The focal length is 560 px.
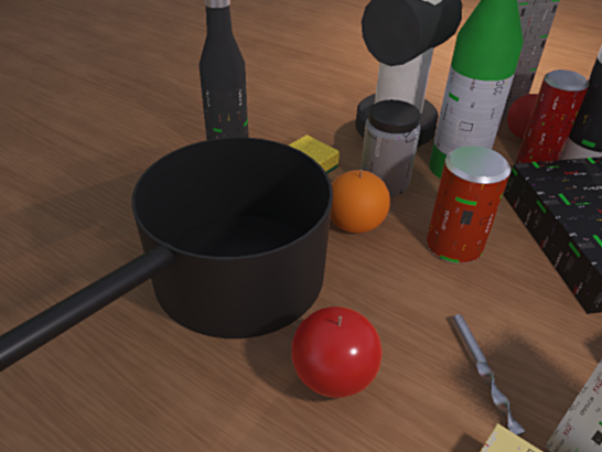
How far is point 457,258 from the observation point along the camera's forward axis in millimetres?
639

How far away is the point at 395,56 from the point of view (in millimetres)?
748

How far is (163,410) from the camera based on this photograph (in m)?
0.493

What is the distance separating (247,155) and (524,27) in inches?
17.91

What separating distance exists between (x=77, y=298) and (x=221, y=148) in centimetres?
27.1

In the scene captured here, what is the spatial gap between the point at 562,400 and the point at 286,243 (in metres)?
0.329

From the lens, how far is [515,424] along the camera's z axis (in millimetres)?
484

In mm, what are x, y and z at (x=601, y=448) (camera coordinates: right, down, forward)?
(228, 169, 427)

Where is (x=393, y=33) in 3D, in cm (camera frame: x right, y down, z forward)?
(11.8, -24.9, 73.3)

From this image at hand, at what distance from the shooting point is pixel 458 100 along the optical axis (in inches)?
27.54

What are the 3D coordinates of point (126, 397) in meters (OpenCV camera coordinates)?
(-0.162, 0.158, 0.502)

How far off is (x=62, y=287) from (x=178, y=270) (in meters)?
0.184

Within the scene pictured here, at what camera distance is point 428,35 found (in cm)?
72.2

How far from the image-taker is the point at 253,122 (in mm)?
880

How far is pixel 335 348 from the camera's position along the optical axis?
465 mm

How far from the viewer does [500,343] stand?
56.3 centimetres
